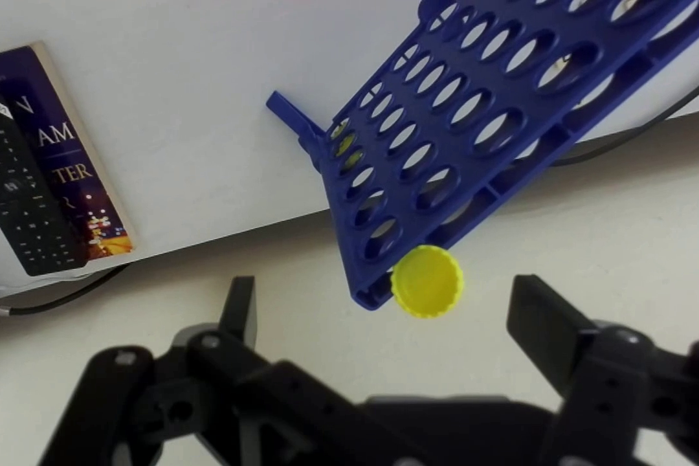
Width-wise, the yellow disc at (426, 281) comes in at 3 centimetres.
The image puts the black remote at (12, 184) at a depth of 38 centimetres.
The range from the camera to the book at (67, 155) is 40 centimetres.
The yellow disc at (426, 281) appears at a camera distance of 20 centimetres.
